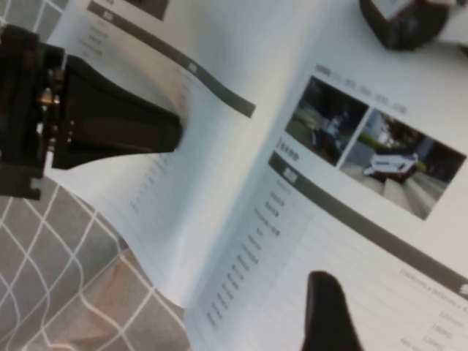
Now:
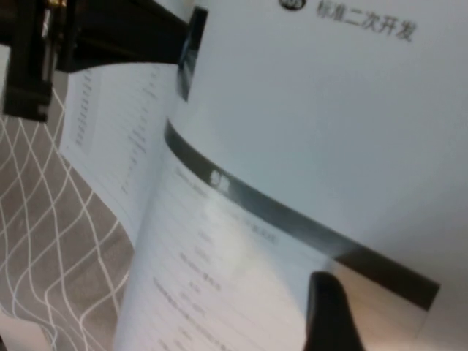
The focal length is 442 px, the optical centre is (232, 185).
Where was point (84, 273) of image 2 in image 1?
[74, 316]
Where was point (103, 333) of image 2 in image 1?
out of view
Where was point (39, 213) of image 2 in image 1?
out of view
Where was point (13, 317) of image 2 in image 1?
out of view
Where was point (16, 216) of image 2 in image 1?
out of view
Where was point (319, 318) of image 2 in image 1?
on the gripper
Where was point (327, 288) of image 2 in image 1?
on the gripper
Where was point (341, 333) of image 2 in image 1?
on the gripper
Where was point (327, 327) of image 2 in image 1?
on the gripper
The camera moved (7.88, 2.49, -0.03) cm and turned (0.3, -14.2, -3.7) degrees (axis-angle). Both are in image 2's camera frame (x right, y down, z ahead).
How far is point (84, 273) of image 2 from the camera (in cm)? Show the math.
Match in image 1: (74, 316)
Lens distortion: small
Without the rotation = (74, 316) rotated by (-0.3, 14.2, 3.7) degrees = (182, 305)
Parallax in x = 182 - 84 = 98 px
Pixels from centre = 182 - 232 = -50 px
Depth = (focal length * move right - pixels from centre * move ahead) / parallax = (442 * 7.88 - (-50) * (-0.03)) / 98 = (3482.96 - 1.5) / 98 = 3481.46 / 98 = 35.5 cm
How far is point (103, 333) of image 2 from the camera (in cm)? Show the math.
Match in image 1: out of view, so can't triangulate
Depth by eye ≈ 32.3 cm
